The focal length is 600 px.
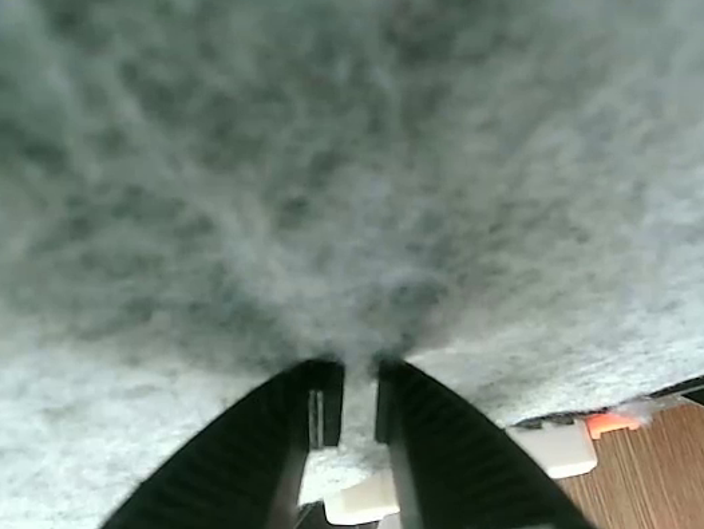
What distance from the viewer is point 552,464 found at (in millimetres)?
209

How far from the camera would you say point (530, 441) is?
8.31 inches

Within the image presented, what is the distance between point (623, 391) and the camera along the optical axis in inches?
7.64

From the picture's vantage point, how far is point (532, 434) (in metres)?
0.212

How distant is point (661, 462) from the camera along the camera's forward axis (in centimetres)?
39.1
